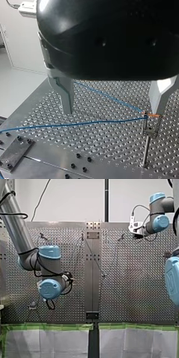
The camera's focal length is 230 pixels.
(1) checking depth order, the point at (55, 97) or the post at (147, 149) nearer the camera? Use a full sentence.
Solution: Weighing the point at (55, 97) against the post at (147, 149) for camera distance, the nearer is the post at (147, 149).
(2) Next, the distance between the point at (3, 56) and the post at (147, 149). Round it. Use a full sentence.
Solution: Between the point at (3, 56) and the post at (147, 149), the distance is 90 in.
(3) State how much farther from the camera the point at (14, 113) is than the point at (166, 168). Round it. Use a full sentence.
Solution: The camera's distance to the point at (14, 113) is greater than its distance to the point at (166, 168) by 7 in.
(4) Determine the distance from the point at (14, 113) to the point at (43, 136). Round it. Reply in plain English.
Solution: Straight-line distance, the point at (14, 113) to the point at (43, 136): 6 in.
(5) How far into the scene is the point at (43, 136), counting from the camera? Round it. Use a full sentence.
Solution: The distance from the camera to the point at (43, 136) is 24 in.
